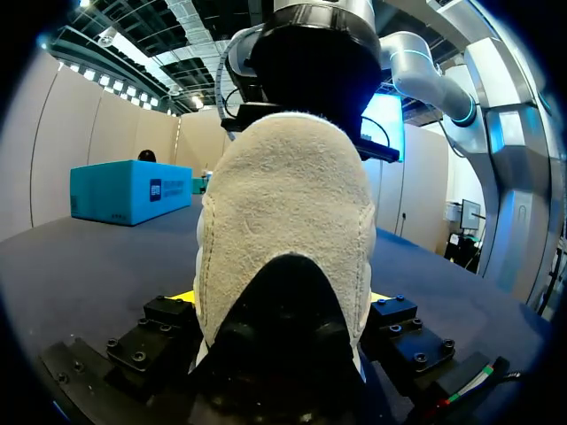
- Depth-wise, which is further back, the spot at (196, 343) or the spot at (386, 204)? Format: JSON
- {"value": "spot at (386, 204)"}
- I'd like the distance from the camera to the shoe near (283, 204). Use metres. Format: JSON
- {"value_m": 0.054}
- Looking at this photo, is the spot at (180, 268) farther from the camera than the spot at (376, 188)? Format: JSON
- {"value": false}
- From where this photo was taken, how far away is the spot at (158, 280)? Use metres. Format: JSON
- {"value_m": 0.153}
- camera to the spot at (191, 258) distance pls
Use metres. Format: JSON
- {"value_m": 0.219}
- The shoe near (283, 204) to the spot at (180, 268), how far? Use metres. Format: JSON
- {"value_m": 0.189}
